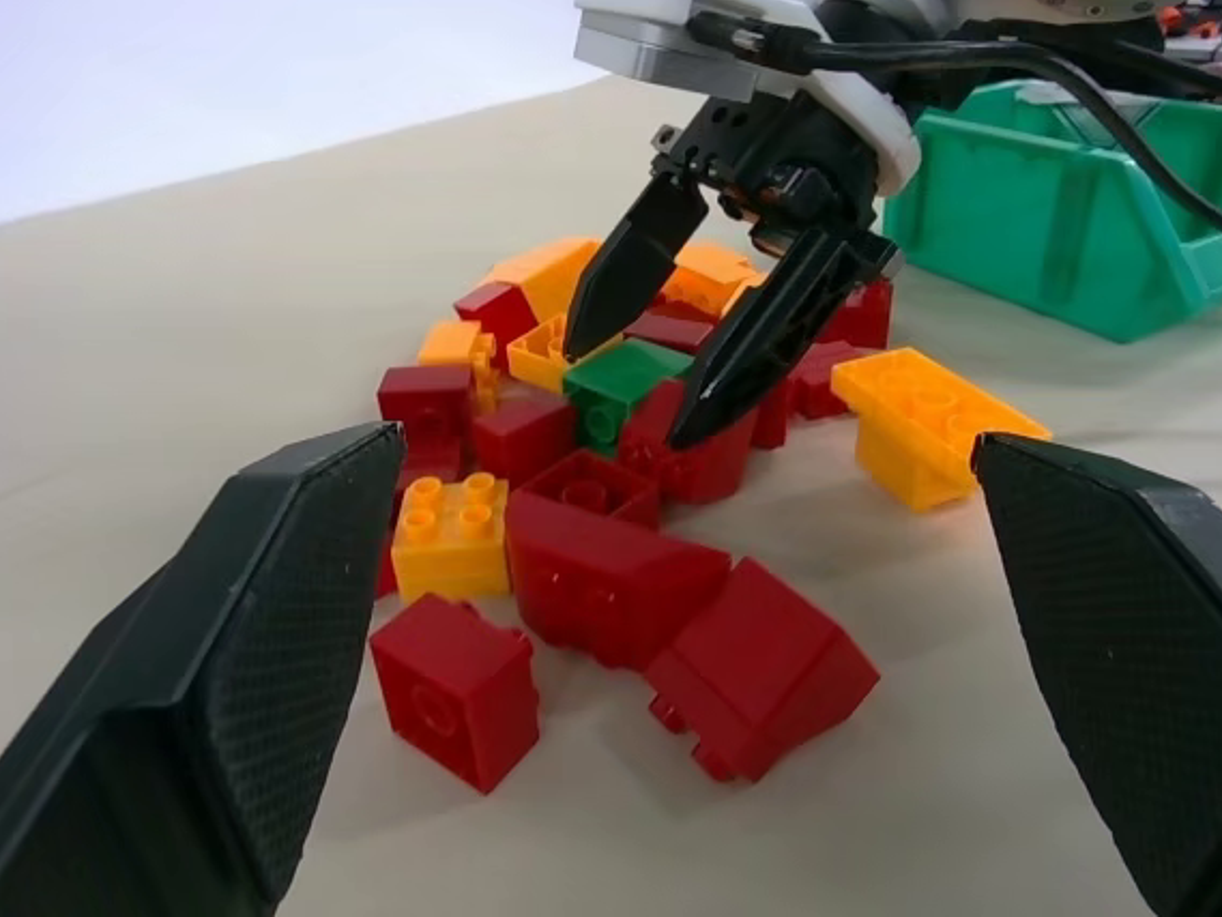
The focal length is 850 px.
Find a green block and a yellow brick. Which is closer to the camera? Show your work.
Green block: at (604, 385), depth ≈ 27.2 cm
Yellow brick: at (924, 417), depth ≈ 23.3 cm
Compare the depths: 23.3 < 27.2
Answer: yellow brick
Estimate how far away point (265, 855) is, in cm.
6.5
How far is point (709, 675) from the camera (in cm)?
17.0
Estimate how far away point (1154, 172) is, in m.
0.268
